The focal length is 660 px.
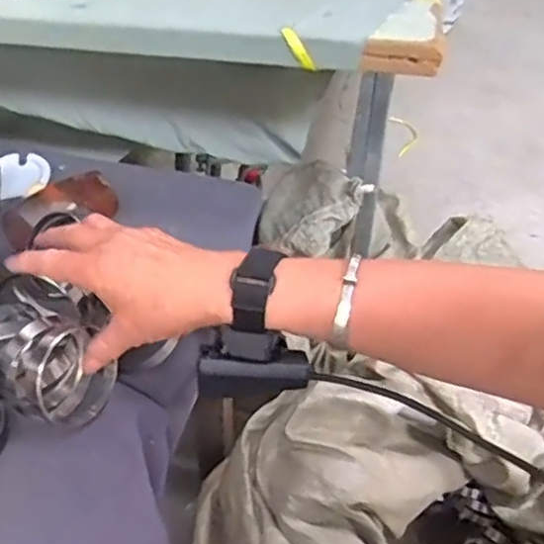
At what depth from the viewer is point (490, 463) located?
702 mm

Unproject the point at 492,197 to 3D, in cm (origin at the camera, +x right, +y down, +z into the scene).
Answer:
(52.0, -17.8, 161.3)

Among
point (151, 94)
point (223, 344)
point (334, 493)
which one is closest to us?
point (223, 344)

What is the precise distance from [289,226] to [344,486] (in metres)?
0.288

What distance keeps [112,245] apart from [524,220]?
132.8cm

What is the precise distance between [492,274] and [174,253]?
0.634ft

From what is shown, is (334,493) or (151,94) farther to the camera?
(151,94)

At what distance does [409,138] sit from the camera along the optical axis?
1.769m

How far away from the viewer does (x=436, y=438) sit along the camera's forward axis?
28.69 inches

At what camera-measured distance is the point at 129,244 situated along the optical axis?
0.424 metres

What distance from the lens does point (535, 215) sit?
1.586m

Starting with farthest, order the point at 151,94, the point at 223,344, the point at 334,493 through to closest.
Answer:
the point at 151,94 > the point at 334,493 > the point at 223,344

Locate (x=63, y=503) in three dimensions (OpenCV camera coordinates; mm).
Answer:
(-131, 145, 400)

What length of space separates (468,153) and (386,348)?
4.589ft

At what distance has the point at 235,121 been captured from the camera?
0.737 m

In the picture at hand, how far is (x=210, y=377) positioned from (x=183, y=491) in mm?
637

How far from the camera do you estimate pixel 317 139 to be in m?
1.963

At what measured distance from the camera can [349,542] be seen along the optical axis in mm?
605

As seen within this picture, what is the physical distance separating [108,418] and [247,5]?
546mm

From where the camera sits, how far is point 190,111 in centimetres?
72.4

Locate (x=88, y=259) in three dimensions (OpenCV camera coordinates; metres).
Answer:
(-0.119, -0.008, 0.416)

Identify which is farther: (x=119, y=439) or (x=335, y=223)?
(x=335, y=223)
